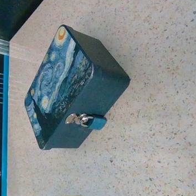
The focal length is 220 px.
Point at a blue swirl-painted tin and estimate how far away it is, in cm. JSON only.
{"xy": [60, 82], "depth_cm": 33.7}
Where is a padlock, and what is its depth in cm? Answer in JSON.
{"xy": [90, 122], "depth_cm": 34.5}
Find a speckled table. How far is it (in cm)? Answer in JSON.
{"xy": [182, 101], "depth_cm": 25.7}
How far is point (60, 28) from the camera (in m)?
0.35
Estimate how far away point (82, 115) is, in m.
0.34
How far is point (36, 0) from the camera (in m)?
0.61
